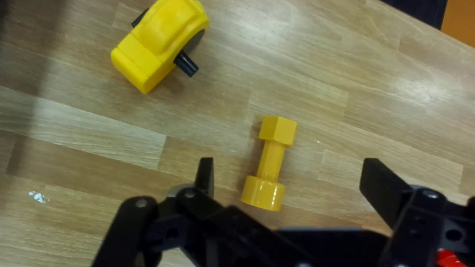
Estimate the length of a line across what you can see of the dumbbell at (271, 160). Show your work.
True span ≈ 6.7 cm
Edge pixels: (259, 207), (283, 117)
Span in pixels = √((283 - 259)² + (207 - 117)²) = 93 px
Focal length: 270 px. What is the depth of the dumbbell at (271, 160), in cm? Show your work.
Distance from the camera = focal length · true span / span in pixels = 270 · 6.7 / 93 = 19.5 cm
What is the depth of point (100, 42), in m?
0.194
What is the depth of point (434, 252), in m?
0.077
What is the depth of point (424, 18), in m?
1.209
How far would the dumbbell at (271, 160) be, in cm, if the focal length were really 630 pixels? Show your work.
Distance from the camera = focal length · true span / span in pixels = 630 · 6.7 / 93 = 45.4 cm
